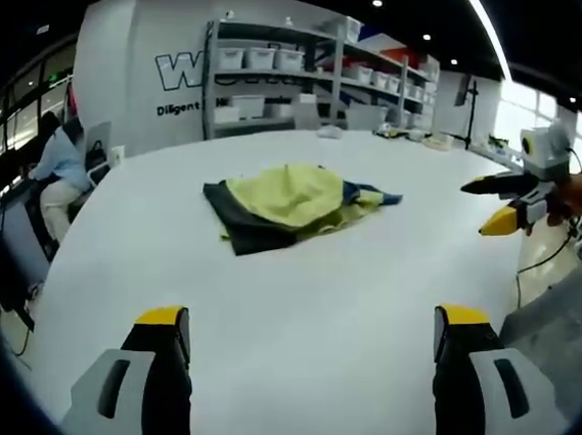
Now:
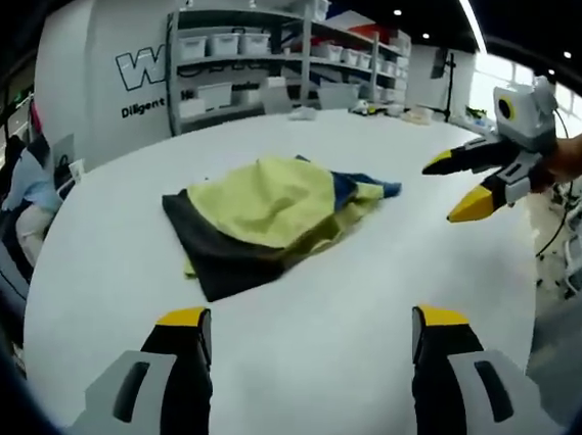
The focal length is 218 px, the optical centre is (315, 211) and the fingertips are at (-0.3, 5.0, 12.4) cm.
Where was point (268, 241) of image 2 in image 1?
[287, 222]
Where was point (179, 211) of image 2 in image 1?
[218, 195]
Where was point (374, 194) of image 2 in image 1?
[375, 200]
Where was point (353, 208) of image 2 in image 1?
[356, 208]
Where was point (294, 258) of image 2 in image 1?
[304, 235]
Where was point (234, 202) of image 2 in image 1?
[264, 194]
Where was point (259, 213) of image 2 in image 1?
[283, 203]
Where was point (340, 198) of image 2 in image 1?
[345, 198]
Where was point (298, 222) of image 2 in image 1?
[312, 212]
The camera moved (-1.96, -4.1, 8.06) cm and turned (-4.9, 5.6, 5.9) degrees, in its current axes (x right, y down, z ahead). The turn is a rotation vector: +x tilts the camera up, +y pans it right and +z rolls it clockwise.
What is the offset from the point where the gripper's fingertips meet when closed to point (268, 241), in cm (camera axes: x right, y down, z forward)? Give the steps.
In image 1: (287, 222)
Lens distortion: small
With the camera's turn undone = (287, 222) rotated by (4.9, -5.6, -5.9) degrees = (265, 207)
Shift in y = 207 − 241 = -34 px
Pixels from centre = 207 − 211 = -4 px
Depth = (focal length × move down − pixels from centre × move ahead) / shift = (218 × (-4.1) − (-4) × 8.06) / (-34) = (-893.8 − (-32.24)) / (-34) = -861.56 / (-34) = 25.3 cm
Right of the camera ≈ -5.7 cm
Down from the camera ≈ 3.6 cm
Offset = (right, down, depth) − fingertips = (-5.7, 3.6, 25.3) − (-0.3, 5.0, 12.4) = (-5.4, -1.4, 12.9) cm
Between the fingers? no
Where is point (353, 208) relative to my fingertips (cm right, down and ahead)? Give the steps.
In image 1: (356, 208)
Lens distortion: small
With the camera's turn undone = (356, 208) rotated by (4.9, -5.6, -5.9) degrees = (333, 186)
Shift in y = 186 − 208 = -22 px
Pixels from centre = 186 − 211 = -25 px
Depth = (focal length × move down − pixels from centre × move ahead) / shift = (218 × (-4.1) − (-25) × 8.06) / (-22) = (-893.8 − (-201.5)) / (-22) = -692.3 / (-22) = 31.5 cm
Right of the camera = (x − centre x) × depth / focal length = (353 − 315) × 31.5 / 218 = 5.5 cm
Down from the camera = (y − centre y) × depth / focal length = (208 − 211) × 31.5 / 218 = -0.4 cm
Offset = (right, down, depth) − fingertips = (5.5, -0.4, 31.5) − (-0.3, 5.0, 12.4) = (5.8, -5.4, 19.1) cm
Between the fingers? no
